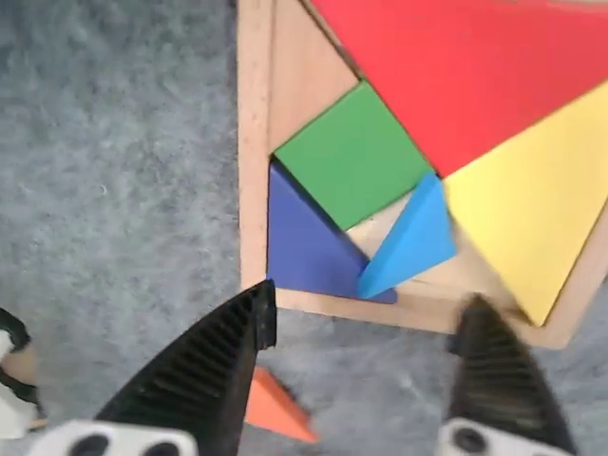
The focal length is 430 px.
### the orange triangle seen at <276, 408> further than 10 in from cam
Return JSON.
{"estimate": false}

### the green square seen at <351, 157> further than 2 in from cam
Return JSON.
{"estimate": true}

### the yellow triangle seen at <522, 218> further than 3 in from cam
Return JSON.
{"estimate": true}

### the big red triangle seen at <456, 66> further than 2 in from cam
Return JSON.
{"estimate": true}

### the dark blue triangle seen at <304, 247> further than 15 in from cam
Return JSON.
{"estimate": false}

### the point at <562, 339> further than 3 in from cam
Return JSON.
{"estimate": true}

